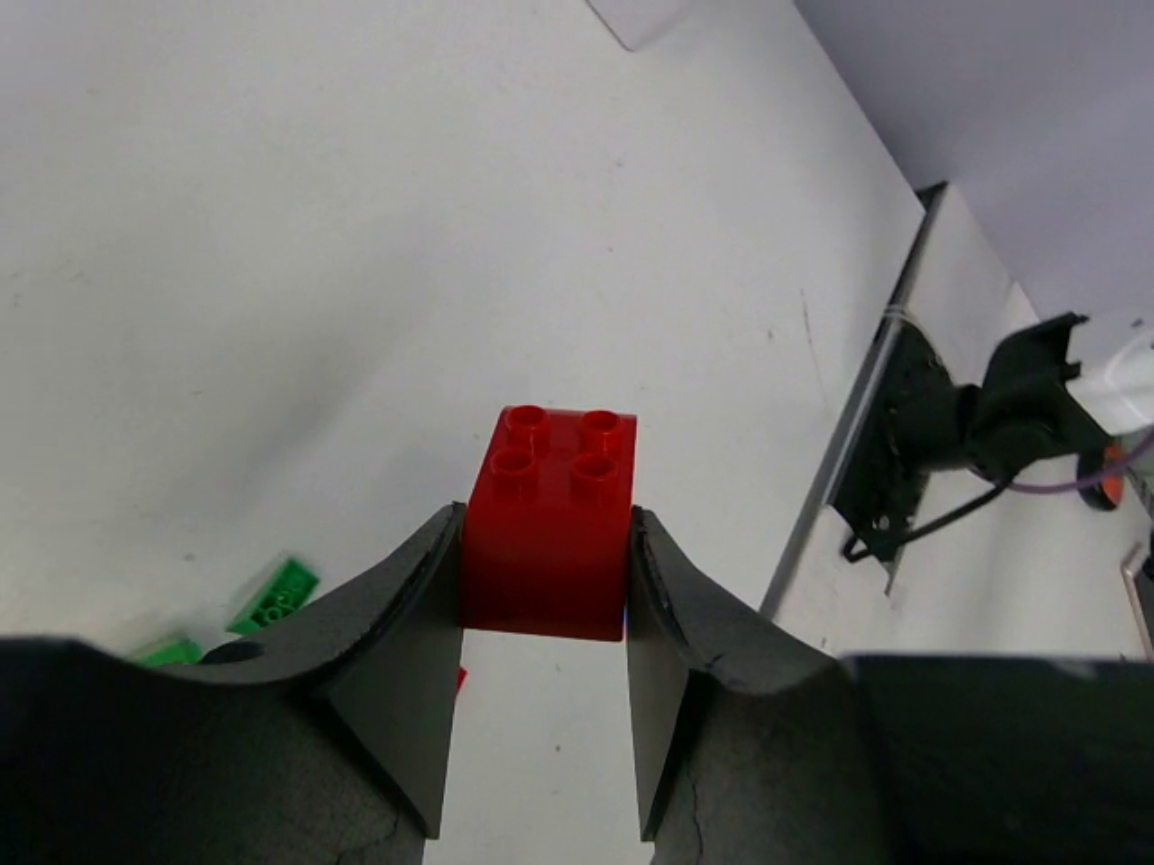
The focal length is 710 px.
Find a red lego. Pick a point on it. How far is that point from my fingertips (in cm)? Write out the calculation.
Where the fingertips would meet: at (546, 521), depth ≈ 14.9 cm
Red lego: at (547, 518), depth ≈ 13.1 cm
Ahead = object depth − fingertip depth = 13.1 − 14.9 = -1.8 cm
Right of the fingertips ≈ 0.1 cm
Down from the fingertips ≈ -0.3 cm
Distance = √(ahead² + right² + down²) = √((-1.8)² + 0.1² + (-0.3)²) = 1.8 cm
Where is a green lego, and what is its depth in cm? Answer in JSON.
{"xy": [291, 586], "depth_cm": 27.9}
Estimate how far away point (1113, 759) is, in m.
0.031
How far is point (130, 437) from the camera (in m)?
0.263
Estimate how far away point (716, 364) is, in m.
0.456
